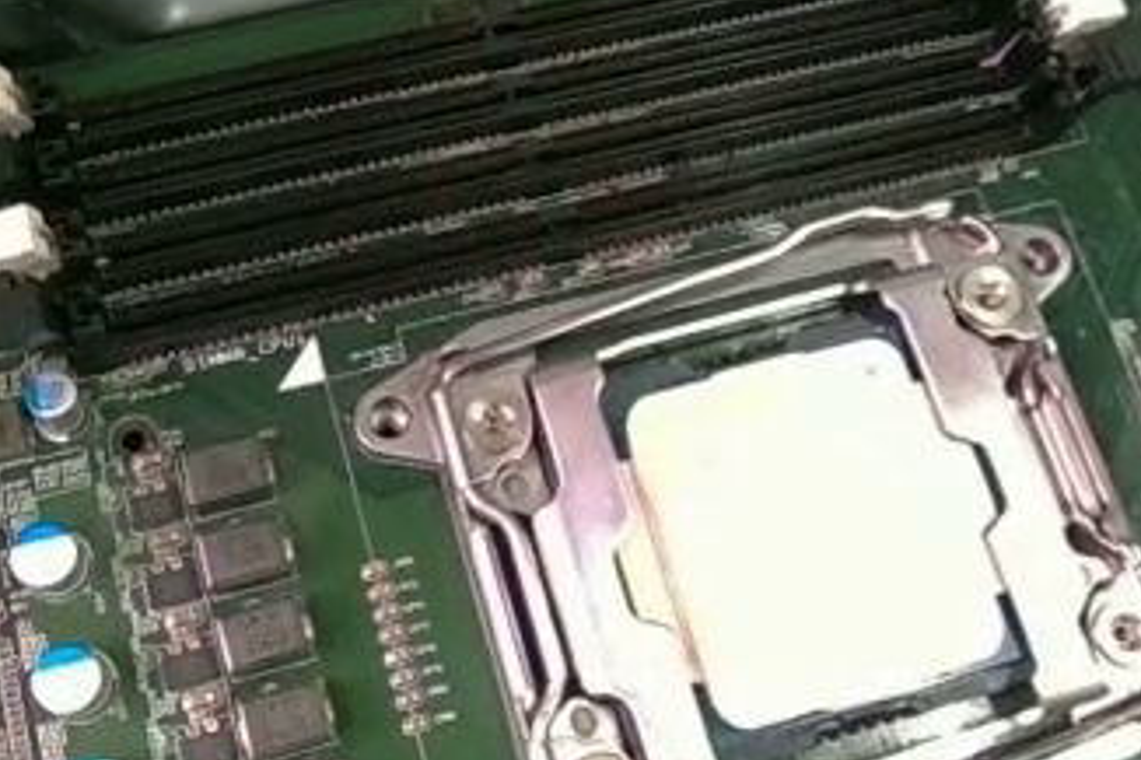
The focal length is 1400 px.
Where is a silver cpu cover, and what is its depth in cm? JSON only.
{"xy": [785, 495], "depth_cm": 17.4}
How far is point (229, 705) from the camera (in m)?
0.167
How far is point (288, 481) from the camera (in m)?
0.178
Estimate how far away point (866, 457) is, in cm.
17.6
